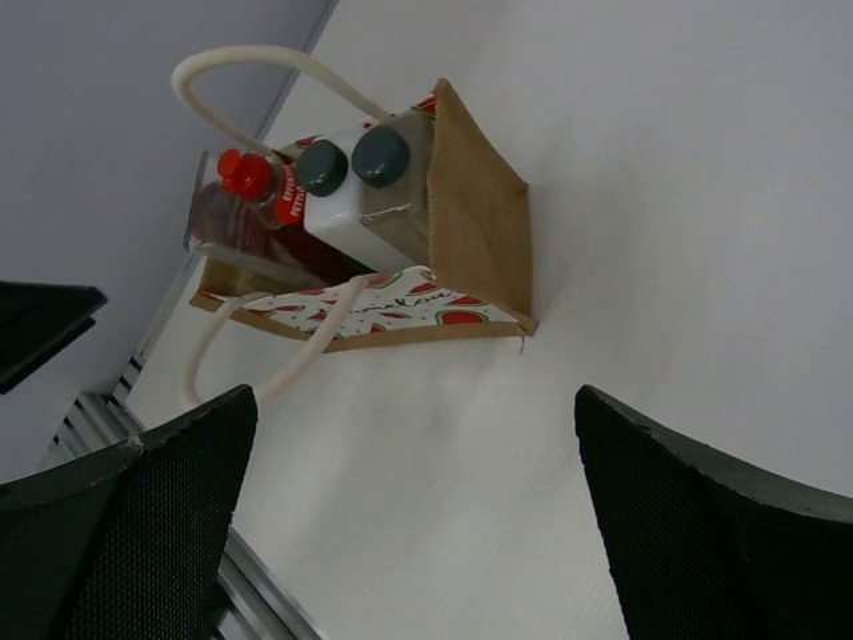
Question for the scene: gripper goes 50 cm ahead in its facing direction — is the white bottle still beyond it?
Answer: no
Is the white bottle located on the left relative to the gripper in this image?
Answer: yes
